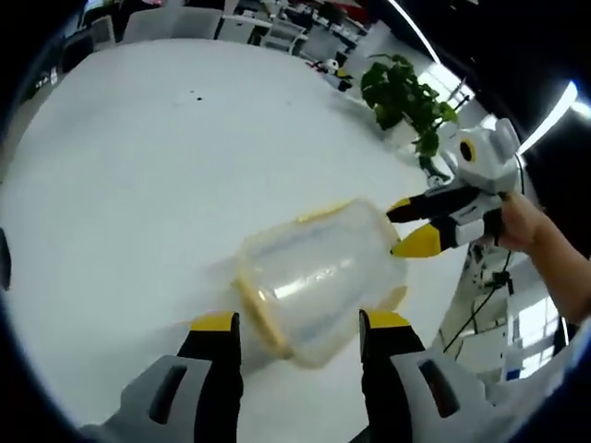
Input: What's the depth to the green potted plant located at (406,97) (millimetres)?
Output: The green potted plant located at (406,97) sits about 409 mm away.
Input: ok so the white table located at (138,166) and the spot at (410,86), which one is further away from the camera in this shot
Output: That's the spot at (410,86).
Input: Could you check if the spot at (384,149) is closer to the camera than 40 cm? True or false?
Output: False.
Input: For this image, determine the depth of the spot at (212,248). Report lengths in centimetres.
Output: Close to 18.2 cm.
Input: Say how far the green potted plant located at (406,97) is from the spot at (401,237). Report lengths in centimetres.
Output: They're about 39.9 cm apart.
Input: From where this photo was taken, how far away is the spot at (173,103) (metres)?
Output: About 0.239 m from the camera.
